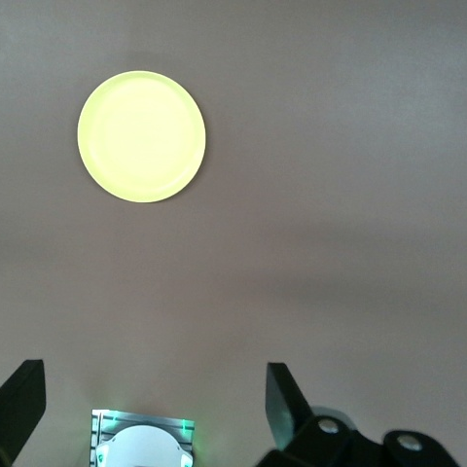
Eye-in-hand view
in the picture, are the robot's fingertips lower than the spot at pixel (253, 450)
No.
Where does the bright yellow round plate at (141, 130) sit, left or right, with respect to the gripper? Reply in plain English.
Pretty sure it's left.
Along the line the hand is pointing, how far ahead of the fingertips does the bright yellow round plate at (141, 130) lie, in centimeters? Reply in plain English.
41.2 centimetres more.
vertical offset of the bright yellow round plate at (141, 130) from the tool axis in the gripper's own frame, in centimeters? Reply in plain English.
Moving 16.6 centimetres up aligns it.
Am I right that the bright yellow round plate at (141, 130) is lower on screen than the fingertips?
No.
